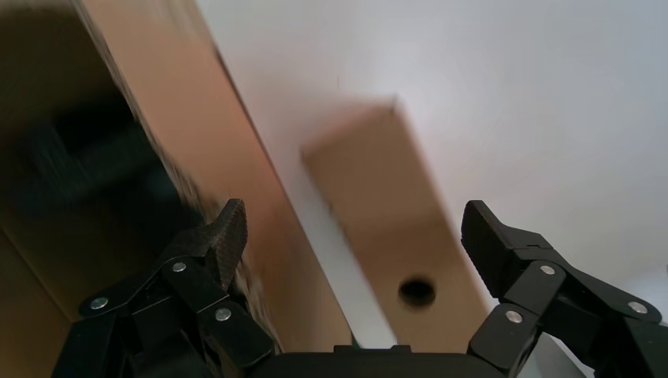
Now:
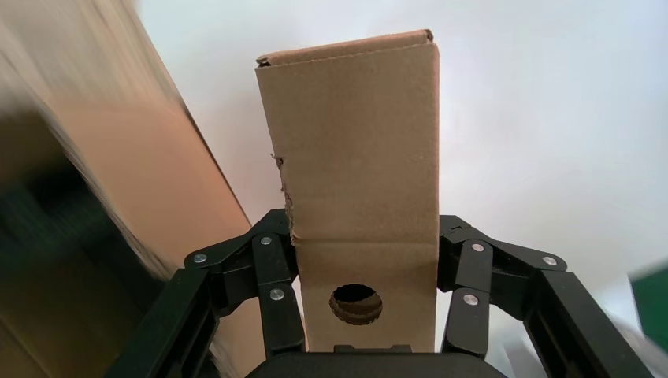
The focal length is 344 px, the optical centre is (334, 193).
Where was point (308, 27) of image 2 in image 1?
out of view
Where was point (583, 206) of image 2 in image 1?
[637, 161]
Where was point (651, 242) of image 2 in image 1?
out of view
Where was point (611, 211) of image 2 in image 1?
out of view
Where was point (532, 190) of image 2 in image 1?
[581, 142]
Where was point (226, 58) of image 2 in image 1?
out of view
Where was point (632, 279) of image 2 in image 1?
out of view
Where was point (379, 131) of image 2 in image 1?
moved
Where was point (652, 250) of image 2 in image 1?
out of view
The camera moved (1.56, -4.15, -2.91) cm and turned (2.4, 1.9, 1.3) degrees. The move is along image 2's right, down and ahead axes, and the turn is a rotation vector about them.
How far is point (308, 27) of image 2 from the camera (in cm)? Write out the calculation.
In image 1: out of view, so can't triangulate
Depth by eye ≈ 32.3 cm
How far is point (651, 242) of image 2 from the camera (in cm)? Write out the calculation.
In image 1: out of view, so can't triangulate
Depth by eye ≈ 42.9 cm
